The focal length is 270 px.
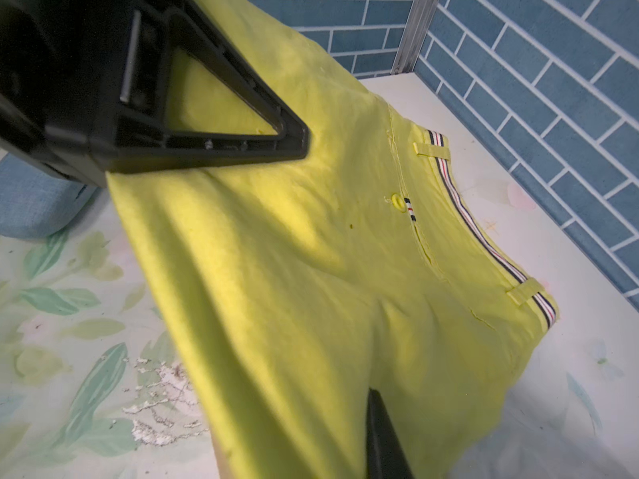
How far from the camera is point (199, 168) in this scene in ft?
0.359

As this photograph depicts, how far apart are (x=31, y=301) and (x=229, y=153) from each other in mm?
251

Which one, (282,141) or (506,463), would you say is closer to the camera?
(282,141)

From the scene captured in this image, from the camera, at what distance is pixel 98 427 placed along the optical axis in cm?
20.8

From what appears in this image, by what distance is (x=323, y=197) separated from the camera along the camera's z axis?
14.8 centimetres

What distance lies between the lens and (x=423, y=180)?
0.277 metres

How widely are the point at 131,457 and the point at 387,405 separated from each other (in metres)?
0.197

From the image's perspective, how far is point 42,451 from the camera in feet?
0.652

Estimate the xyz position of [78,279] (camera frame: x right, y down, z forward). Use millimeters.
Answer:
(-209, 33, 257)

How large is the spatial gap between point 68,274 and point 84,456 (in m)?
0.138

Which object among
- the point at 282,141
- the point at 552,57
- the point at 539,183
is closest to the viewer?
the point at 282,141

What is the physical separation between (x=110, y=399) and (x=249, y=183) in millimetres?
207

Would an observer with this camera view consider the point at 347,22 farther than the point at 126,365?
Yes

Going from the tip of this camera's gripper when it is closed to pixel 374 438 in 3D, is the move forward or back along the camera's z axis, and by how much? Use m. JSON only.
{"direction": "back", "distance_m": 0.026}

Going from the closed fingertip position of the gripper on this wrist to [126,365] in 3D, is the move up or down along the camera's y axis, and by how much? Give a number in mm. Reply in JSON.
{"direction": "down", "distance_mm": 41}

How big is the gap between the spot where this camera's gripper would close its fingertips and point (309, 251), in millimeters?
60

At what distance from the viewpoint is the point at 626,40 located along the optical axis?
11.76 inches

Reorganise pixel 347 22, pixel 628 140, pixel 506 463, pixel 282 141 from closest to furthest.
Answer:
1. pixel 282 141
2. pixel 506 463
3. pixel 628 140
4. pixel 347 22

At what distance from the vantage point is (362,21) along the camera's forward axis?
1.547 feet

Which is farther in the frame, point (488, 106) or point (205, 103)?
point (488, 106)

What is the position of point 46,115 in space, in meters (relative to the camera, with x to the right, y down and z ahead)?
(-0.074, -0.032, 0.083)

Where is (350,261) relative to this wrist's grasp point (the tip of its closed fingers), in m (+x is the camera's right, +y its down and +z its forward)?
(0.007, -0.042, 0.048)

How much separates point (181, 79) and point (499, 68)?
51.8 centimetres

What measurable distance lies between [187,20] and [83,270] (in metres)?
0.251

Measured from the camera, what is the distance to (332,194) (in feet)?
0.506

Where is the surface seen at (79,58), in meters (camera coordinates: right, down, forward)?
(-0.067, -0.048, 0.085)

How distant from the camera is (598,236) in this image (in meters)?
0.372
